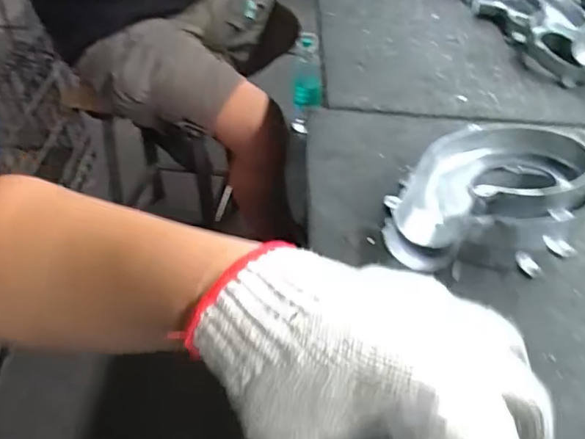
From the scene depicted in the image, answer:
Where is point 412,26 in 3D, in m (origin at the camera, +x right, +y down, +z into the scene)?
(0.209, -0.326, 0.924)

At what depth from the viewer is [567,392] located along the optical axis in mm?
385

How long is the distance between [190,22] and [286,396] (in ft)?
3.417

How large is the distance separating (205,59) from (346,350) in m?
0.902

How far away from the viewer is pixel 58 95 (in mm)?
1384

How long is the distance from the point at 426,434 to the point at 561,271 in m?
0.382

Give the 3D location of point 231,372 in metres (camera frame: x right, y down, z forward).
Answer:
(-0.023, 0.061, 0.216)

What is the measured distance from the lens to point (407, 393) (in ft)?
0.568

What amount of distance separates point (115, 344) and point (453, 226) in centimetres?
28.2

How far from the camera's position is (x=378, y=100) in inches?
27.65

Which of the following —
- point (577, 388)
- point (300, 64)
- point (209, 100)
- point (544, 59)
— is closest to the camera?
point (577, 388)

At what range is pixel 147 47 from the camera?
1.003 meters

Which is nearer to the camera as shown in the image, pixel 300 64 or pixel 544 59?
pixel 544 59

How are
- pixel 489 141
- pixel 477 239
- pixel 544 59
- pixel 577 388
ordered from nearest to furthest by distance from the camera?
1. pixel 577 388
2. pixel 477 239
3. pixel 489 141
4. pixel 544 59

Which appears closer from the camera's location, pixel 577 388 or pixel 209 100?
pixel 577 388

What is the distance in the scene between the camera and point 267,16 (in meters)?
1.296

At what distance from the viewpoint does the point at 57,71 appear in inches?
54.36

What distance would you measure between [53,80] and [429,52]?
0.946 metres

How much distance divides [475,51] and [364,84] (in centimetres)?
22.9

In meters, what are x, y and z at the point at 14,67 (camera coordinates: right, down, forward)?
(-0.627, -0.344, 1.382)

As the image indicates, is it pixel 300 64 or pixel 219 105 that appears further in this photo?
pixel 300 64

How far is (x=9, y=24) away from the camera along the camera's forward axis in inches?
53.54

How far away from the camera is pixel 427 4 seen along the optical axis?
100.2cm
